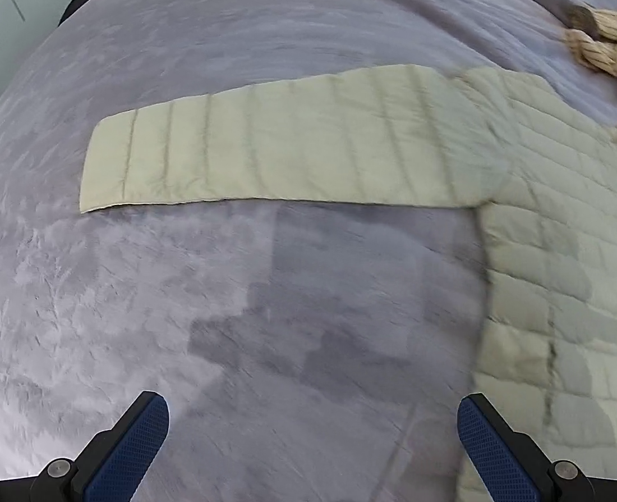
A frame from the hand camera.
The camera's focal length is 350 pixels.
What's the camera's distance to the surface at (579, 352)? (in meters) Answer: 0.21
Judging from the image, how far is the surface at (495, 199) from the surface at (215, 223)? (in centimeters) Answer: 24
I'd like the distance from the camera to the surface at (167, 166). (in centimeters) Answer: 29
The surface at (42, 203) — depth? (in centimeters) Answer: 28
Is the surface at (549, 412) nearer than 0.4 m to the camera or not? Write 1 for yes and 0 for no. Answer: 1
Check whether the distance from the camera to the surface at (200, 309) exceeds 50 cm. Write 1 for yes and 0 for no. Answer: 0
